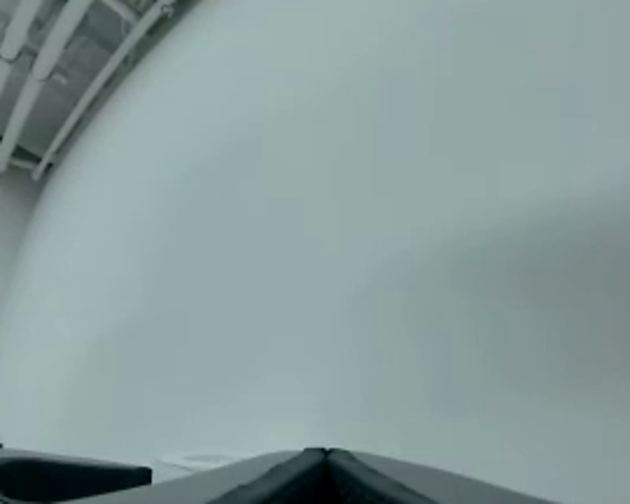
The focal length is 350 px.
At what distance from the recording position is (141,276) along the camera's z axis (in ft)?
1.415

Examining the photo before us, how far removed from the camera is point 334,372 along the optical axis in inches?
8.18

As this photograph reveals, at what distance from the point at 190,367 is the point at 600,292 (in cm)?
30.9

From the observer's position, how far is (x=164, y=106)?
690 mm

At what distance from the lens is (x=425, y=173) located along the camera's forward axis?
0.223m

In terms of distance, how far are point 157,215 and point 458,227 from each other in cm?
41.1

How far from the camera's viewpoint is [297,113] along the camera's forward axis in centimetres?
35.1

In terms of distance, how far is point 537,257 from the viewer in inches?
6.26

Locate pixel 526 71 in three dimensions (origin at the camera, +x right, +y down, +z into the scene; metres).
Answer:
(0.142, -0.126, 0.204)

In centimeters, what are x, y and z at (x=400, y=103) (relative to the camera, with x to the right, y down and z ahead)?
(6.6, -11.8, 26.4)

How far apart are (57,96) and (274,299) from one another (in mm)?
2021

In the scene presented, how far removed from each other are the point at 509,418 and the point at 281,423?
14.2cm

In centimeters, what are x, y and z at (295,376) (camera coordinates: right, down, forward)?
(-1.4, 8.3, 22.6)

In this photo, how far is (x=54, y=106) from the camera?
158.9 cm

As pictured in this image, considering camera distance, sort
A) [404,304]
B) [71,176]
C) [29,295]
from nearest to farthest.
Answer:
1. [404,304]
2. [29,295]
3. [71,176]

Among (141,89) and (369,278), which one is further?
(141,89)

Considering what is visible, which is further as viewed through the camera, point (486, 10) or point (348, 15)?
point (348, 15)

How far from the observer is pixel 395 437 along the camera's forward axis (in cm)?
16.9

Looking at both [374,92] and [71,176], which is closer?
[374,92]

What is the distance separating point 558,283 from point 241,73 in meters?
0.500

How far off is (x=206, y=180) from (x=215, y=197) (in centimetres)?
4.6

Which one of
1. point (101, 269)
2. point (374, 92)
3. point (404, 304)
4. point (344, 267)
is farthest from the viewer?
point (101, 269)

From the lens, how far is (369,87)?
0.297m
